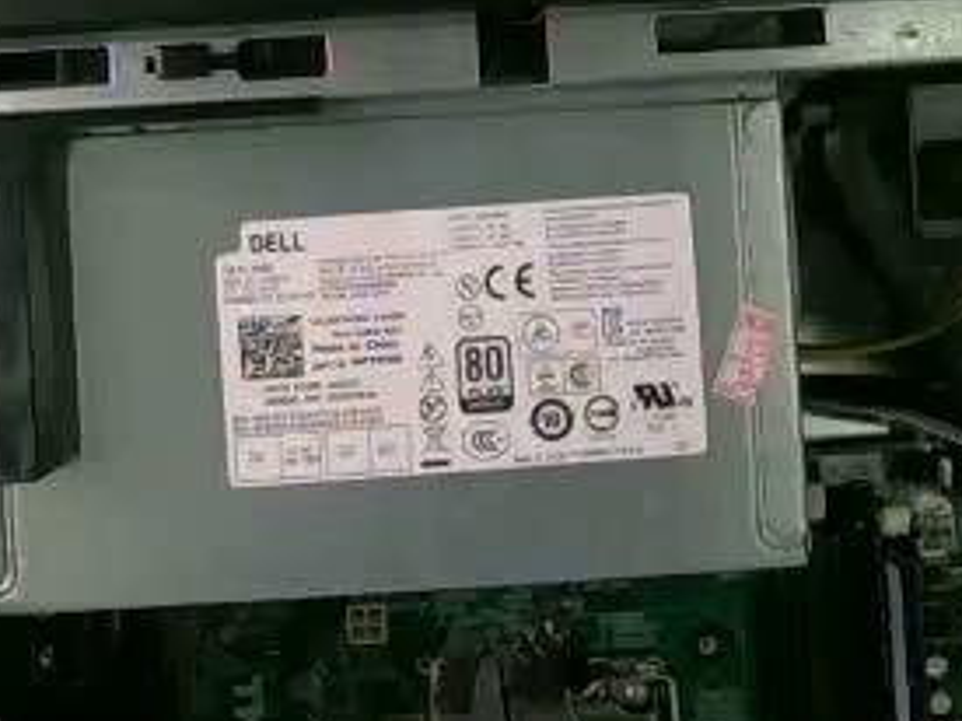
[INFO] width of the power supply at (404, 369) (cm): 8
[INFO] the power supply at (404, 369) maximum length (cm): 11
